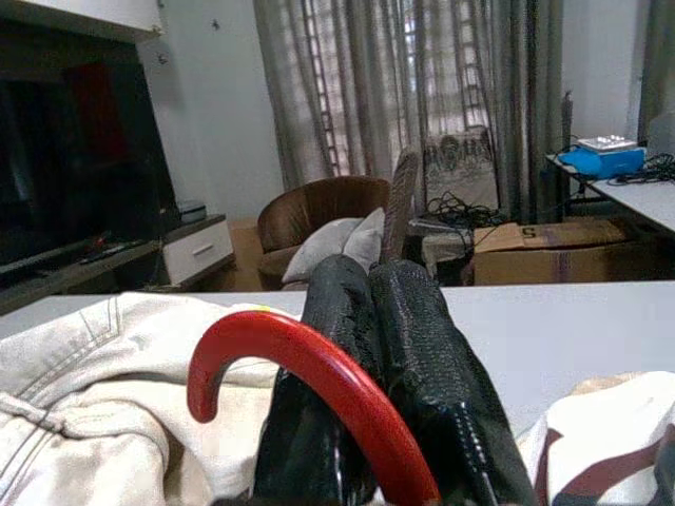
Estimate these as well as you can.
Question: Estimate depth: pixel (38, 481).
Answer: Approximately 23.1 cm.

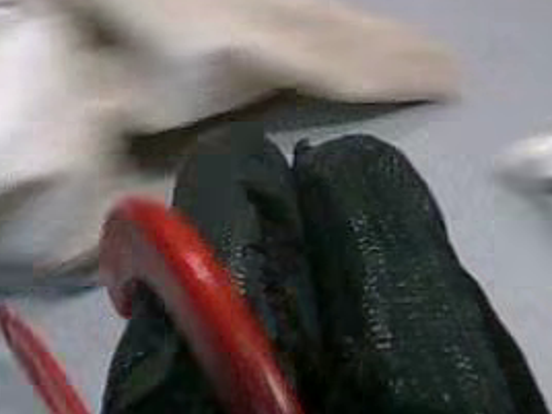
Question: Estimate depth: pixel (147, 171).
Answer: Approximately 35.3 cm.

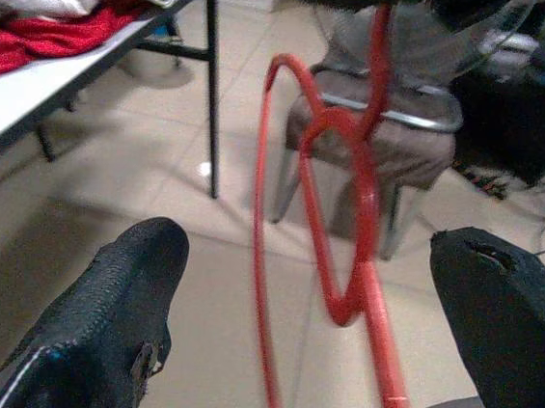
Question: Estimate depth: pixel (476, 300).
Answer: Approximately 7.9 cm.

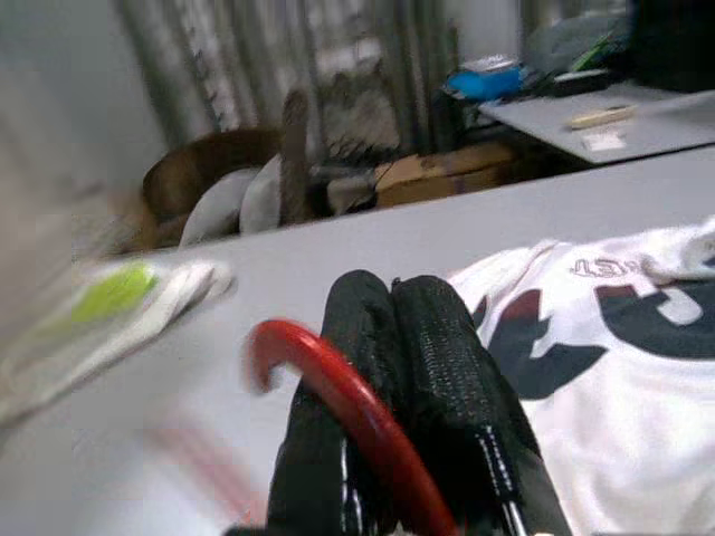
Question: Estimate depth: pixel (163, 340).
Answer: Approximately 45.7 cm.

